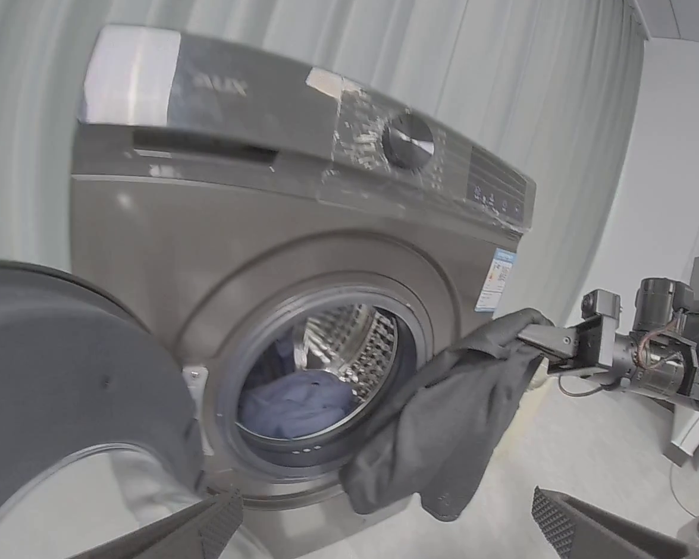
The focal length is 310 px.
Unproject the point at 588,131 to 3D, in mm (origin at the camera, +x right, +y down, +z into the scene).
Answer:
(1362, -952, 1465)

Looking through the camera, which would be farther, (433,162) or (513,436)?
(513,436)

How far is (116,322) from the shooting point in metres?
0.14

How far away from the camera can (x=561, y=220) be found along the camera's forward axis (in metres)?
1.64

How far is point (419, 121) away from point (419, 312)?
0.829 ft

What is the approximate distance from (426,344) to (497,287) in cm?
16.7

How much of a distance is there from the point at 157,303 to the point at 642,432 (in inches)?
92.70

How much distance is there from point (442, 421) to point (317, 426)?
0.33m

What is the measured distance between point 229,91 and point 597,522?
1.068 ft

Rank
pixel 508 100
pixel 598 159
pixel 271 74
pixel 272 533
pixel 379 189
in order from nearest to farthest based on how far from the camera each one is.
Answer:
pixel 271 74, pixel 379 189, pixel 272 533, pixel 508 100, pixel 598 159

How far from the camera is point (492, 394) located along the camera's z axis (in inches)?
10.33

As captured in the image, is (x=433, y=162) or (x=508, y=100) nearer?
(x=433, y=162)

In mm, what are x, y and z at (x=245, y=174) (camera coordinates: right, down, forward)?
(-89, -92, 263)

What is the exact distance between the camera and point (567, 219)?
167.1 cm

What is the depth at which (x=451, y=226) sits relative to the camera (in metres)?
0.40

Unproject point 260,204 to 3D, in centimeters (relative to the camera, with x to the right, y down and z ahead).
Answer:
(-8.0, -6.9, 27.8)

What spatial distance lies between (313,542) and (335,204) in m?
0.65

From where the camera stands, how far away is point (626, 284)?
6.049 ft

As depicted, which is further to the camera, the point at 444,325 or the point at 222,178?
the point at 444,325

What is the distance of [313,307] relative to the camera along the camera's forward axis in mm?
342

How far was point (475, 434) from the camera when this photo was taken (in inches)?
10.49

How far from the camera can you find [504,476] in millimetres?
845

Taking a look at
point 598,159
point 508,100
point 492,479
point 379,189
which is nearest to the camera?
point 379,189
